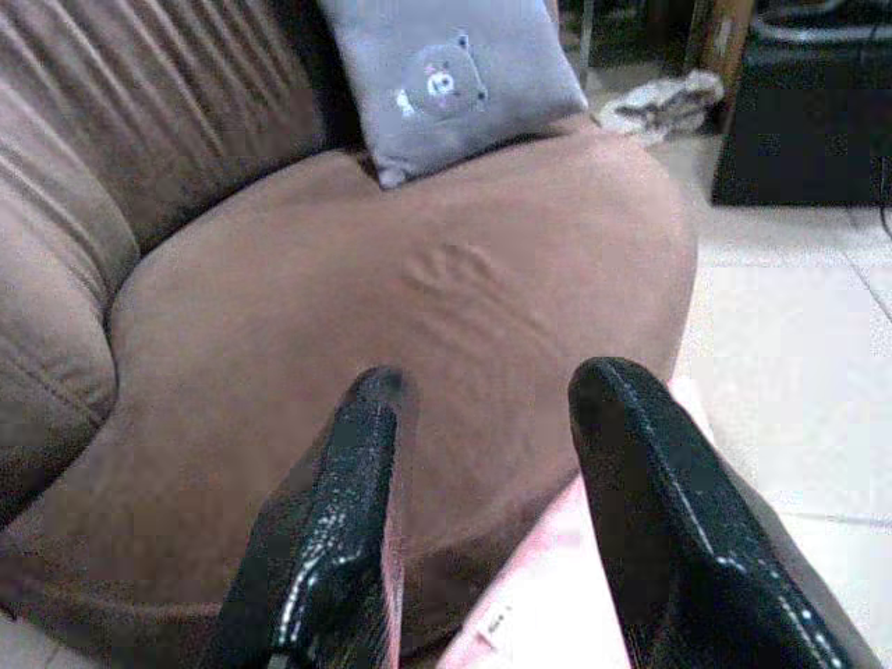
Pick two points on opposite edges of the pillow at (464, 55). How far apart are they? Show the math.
Actual size ≈ 24.0 cm
Edge pixels: (355, 94), (554, 23)
Size in the image = √((554 − 355)² + (94 − 23)²) = 211 px
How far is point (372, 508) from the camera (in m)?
0.061
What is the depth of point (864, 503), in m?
0.713
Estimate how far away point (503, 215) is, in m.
0.518
